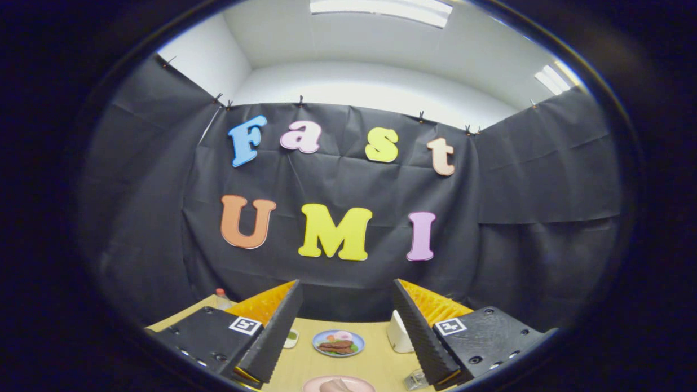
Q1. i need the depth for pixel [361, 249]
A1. 0.848 m

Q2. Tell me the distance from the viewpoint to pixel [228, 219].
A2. 0.784 m

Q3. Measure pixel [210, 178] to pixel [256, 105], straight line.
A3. 0.613 m

